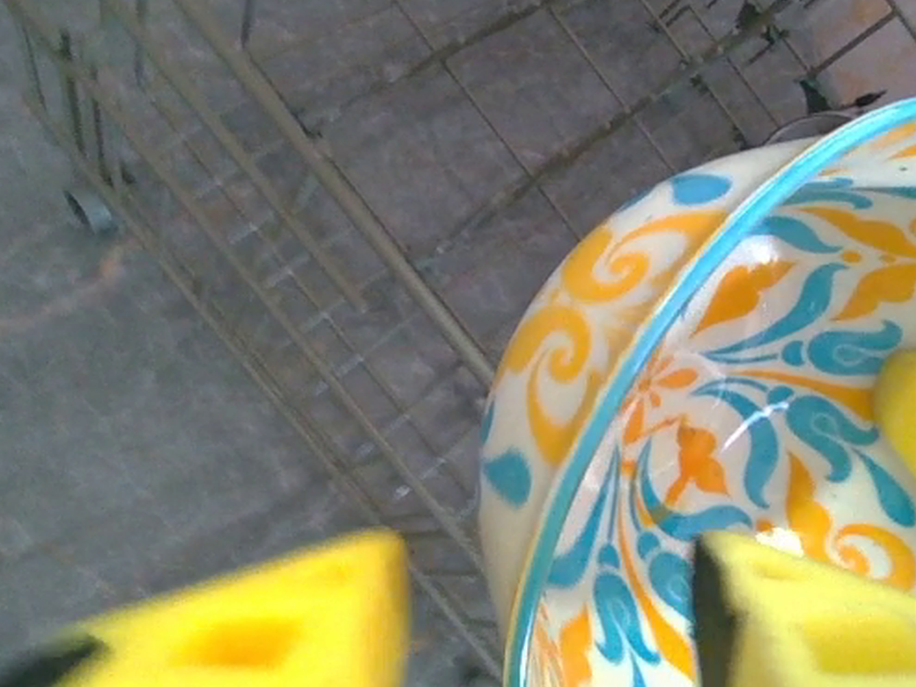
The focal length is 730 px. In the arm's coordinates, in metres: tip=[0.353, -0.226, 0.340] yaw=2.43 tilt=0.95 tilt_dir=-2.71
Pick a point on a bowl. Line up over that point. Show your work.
Bowl: pixel (911, 232)
Where the gripper would land: (233, 592)
Gap right in the image ~ 0.067 m
Gap up in the image ~ 0.057 m
Image right, in the arm's axes = (cos(yaw), sin(yaw)) = (cos(2.43), sin(2.43)) = (-0.757, 0.653)
Image up, in the arm's axes = (-sin(yaw), cos(yaw)) = (-0.653, -0.757)
Move = gap right * image right + gap up * image up = 0.067 * (-0.757, 0.653) + 0.057 * (-0.653, -0.757) = (-0.088, 0.001) m
New position = tip + move = (0.353, -0.226) + (-0.088, 0.001) = (0.265, -0.225) m
Length of the move = sqrt((-0.088)**2 + 0.001**2) = 0.088 m
Lined up to begin with (within 0.02 m)? 0.088 >= 0.02, so no
